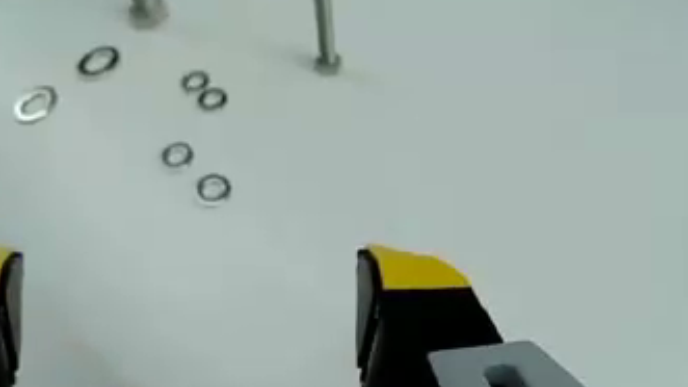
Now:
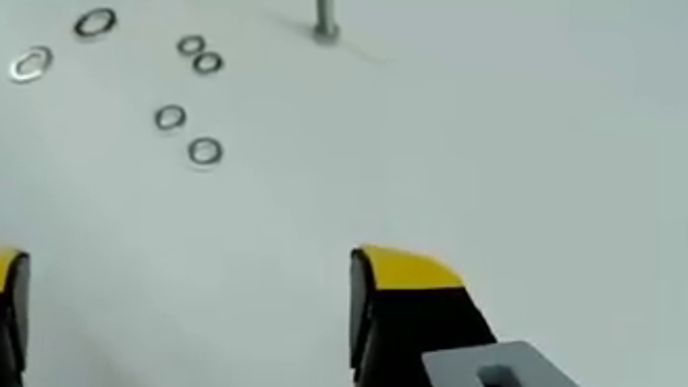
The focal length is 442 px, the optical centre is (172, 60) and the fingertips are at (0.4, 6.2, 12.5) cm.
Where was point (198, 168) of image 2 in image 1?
[206, 205]
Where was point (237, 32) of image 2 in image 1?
[240, 66]
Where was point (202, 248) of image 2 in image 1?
[212, 284]
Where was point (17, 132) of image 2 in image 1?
[24, 172]
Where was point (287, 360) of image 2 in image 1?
[294, 380]
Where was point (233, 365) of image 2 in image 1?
out of view
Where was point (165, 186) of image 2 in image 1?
[174, 224]
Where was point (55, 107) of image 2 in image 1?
[62, 147]
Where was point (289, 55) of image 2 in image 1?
[292, 87]
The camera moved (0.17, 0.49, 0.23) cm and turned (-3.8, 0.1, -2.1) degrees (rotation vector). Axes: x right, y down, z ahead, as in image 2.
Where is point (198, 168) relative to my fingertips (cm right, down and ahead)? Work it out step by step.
In image 1: (206, 205)
Lens distortion: small
Without the rotation = (206, 205) rotated by (3.8, -0.1, 2.1) degrees = (200, 174)
Shift in y = 174 - 168 = 6 px, too small to triangulate
Depth by eye ≈ 22.1 cm
Right of the camera = (x - centre x) * depth / focal length = (198 - 172) * 22.1 / 442 = 1.3 cm
Down from the camera = (y - centre y) * depth / focal length = (168 - 60) * 22.1 / 442 = 5.4 cm
Offset = (right, down, depth) - fingertips = (1.3, 5.4, 22.1) - (0.4, 6.2, 12.5) = (0.9, -0.8, 9.6) cm
Between the fingers? no
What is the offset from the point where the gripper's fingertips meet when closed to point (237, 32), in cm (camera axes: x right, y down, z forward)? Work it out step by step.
In image 1: (240, 66)
Lens distortion: small
Without the rotation = (240, 66) rotated by (3.8, -0.1, 2.1) degrees = (240, 39)
Shift in y = 39 - 32 = 7 px, too small to triangulate
Depth by eye ≈ 29.0 cm
Right of the camera = (x - centre x) * depth / focal length = (237 - 172) * 29.0 / 442 = 4.3 cm
Down from the camera = (y - centre y) * depth / focal length = (32 - 60) * 29.0 / 442 = -1.8 cm
Offset = (right, down, depth) - fingertips = (4.3, -1.8, 29.0) - (0.4, 6.2, 12.5) = (3.9, -8.0, 16.5) cm
Between the fingers? no
